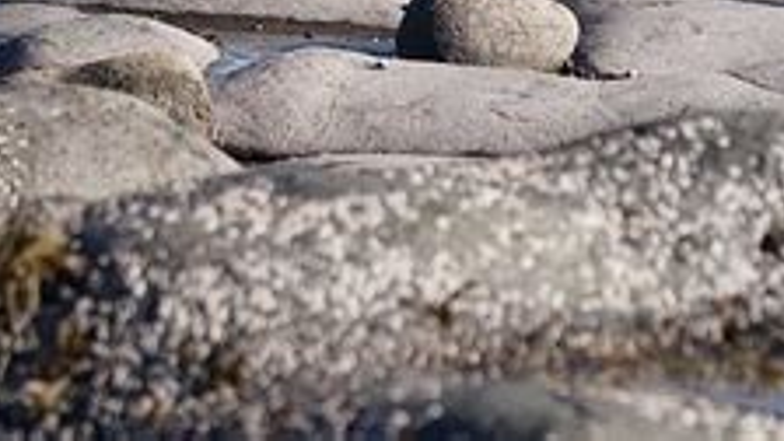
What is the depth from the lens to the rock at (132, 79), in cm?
682.4
